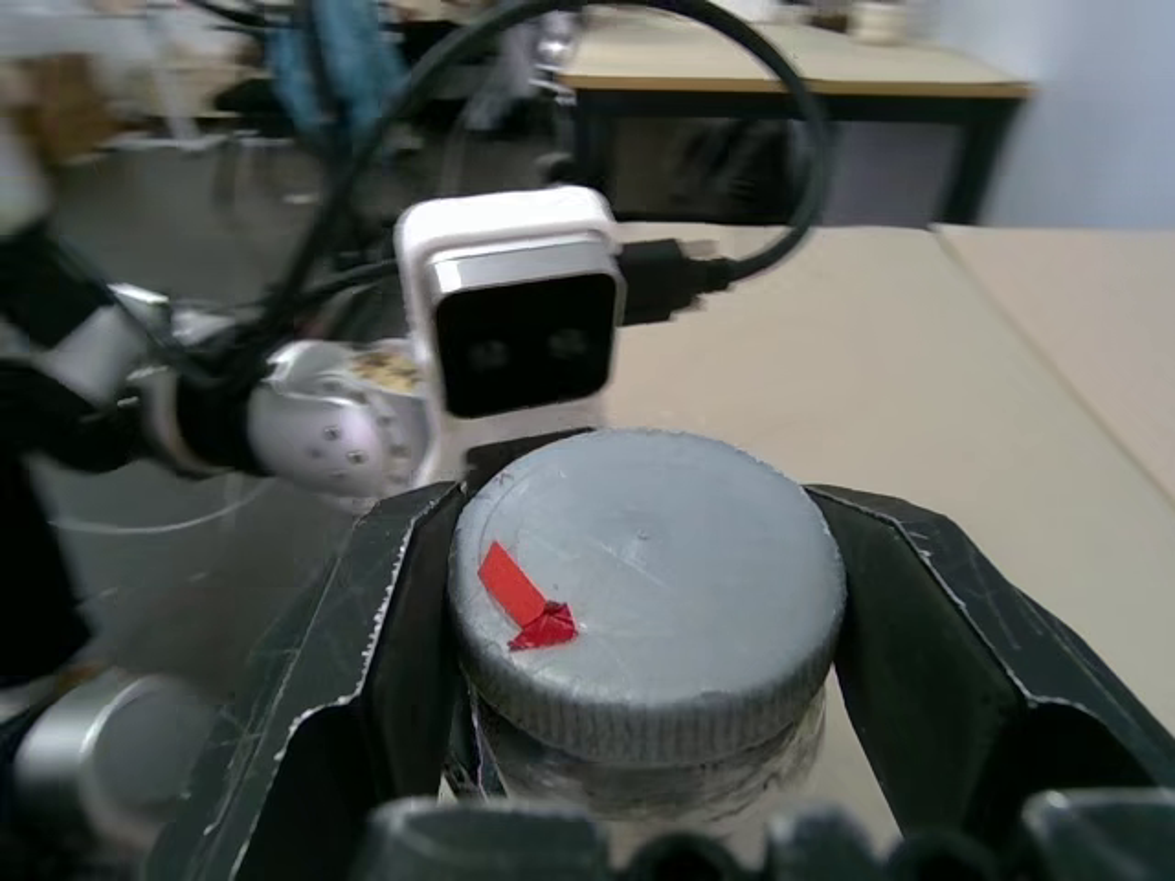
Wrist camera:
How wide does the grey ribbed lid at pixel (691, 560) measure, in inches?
1.7 inches
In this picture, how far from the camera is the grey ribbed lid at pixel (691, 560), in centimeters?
8.3 centimeters
